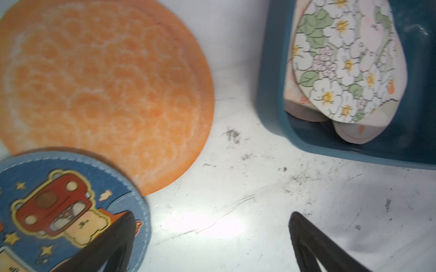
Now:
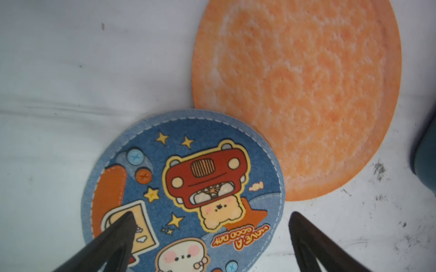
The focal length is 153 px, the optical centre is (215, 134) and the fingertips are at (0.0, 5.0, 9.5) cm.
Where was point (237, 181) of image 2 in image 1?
[85, 198]
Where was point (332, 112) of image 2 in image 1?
[152, 110]
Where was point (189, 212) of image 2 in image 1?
[56, 238]
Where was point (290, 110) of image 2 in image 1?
[109, 123]
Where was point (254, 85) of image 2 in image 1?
[62, 117]
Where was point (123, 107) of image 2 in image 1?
out of view
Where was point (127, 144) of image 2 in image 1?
out of view
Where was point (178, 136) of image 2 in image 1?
[9, 184]
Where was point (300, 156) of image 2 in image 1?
[139, 155]
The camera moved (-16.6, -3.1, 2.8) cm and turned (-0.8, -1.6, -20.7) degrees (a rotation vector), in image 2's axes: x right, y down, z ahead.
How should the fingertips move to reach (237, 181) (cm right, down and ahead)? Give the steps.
Match in image 1: (85, 198)
Lens distortion: small
With the camera's turn undone = (85, 198) rotated by (0.8, 1.6, 20.7) degrees = (79, 146)
Disparity in x = 79 - 237 = -158 px
Pixels from centre = 79 - 215 = -136 px
Depth = (focal length × move right - pixels from centre × move ahead) / disparity = (153 × (-16.6) - (-136) × 2.8) / (-158) = (-2539.8 - (-380.8)) / (-158) = -2159 / (-158) = 13.7 cm
Right of the camera ≈ 2.0 cm
Down from the camera ≈ 4.0 cm
Offset = (right, down, depth) - fingertips = (2.0, 4.0, 13.7) - (0.0, 5.0, 9.5) = (2.0, -1.0, 4.2) cm
Between the fingers? no
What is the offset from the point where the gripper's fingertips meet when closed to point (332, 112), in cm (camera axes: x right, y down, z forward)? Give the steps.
Match in image 1: (152, 110)
Lens distortion: small
With the camera's turn undone = (152, 110) rotated by (0.8, 1.6, 20.7) degrees = (169, 88)
Disparity in x = 169 - 332 = -163 px
Pixels from centre = 169 - 215 = -46 px
Depth = (focal length × move right - pixels from centre × move ahead) / disparity = (153 × (-16.6) - (-46) × 2.8) / (-163) = (-2539.8 - (-128.8)) / (-163) = -2411 / (-163) = 14.8 cm
Right of the camera ≈ 11.3 cm
Down from the camera ≈ -1.9 cm
Offset = (right, down, depth) - fingertips = (11.3, -1.9, 14.8) - (0.0, 5.0, 9.5) = (11.3, -6.9, 5.3) cm
Between the fingers? no
